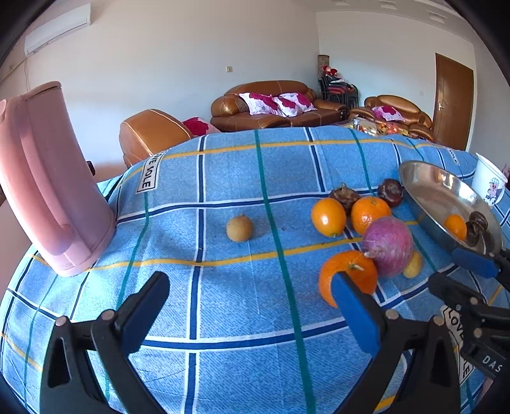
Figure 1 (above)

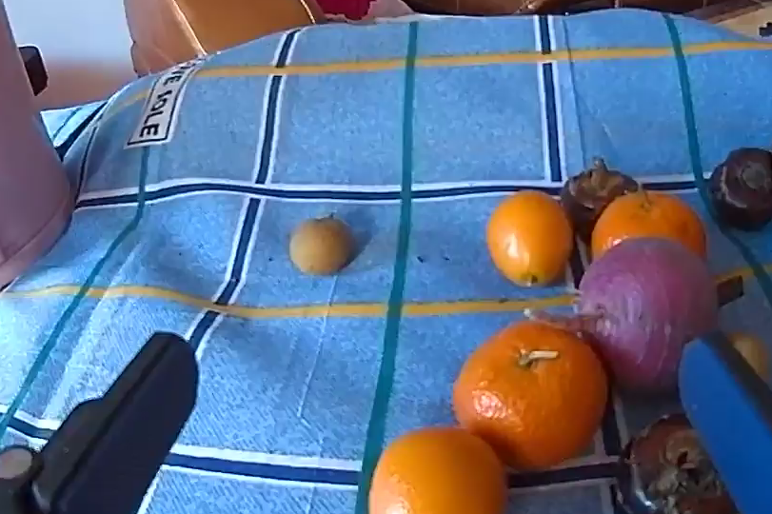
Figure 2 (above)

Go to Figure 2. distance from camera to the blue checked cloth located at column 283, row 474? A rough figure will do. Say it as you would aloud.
Seventeen centimetres.
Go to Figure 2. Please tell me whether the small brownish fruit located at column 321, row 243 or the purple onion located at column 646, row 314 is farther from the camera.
The small brownish fruit.
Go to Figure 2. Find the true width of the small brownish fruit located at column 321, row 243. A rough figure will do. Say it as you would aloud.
Three centimetres.
